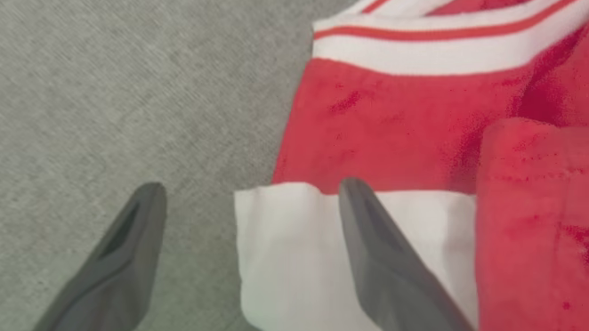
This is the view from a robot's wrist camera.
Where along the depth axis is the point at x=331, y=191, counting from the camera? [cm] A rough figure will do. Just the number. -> 13
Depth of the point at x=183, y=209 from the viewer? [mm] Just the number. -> 138
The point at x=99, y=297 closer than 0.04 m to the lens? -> No.
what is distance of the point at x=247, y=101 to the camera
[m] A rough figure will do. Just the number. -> 0.15
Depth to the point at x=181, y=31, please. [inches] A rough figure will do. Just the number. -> 6
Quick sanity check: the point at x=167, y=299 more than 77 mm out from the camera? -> Yes.
